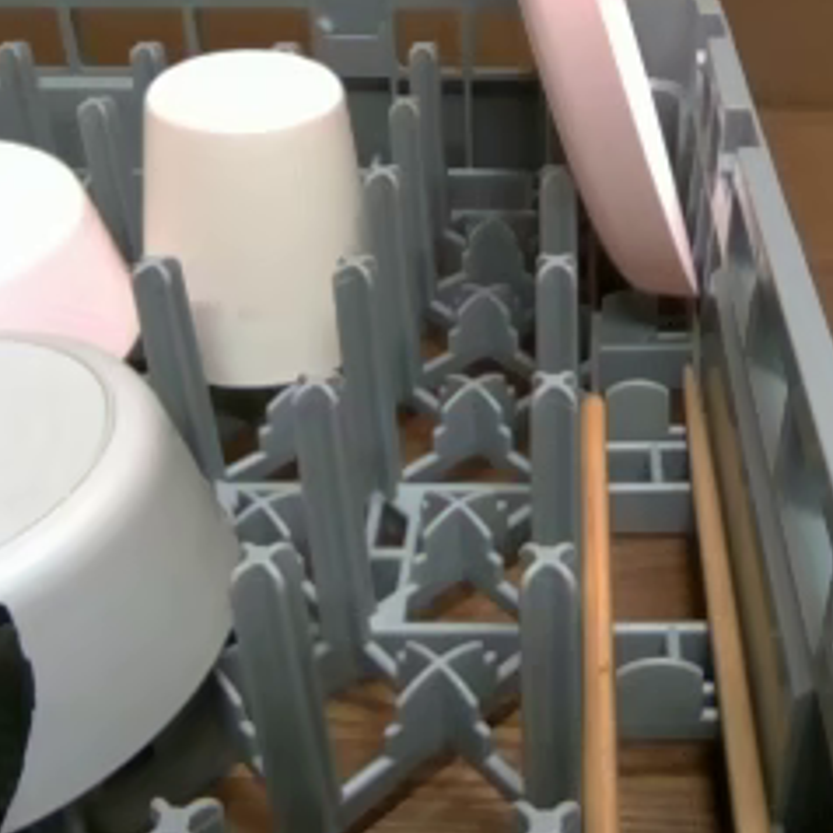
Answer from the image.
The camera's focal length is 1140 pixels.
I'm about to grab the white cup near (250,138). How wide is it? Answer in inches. 2.5
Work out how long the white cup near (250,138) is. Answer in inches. 4.0
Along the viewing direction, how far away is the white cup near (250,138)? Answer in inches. 12.3
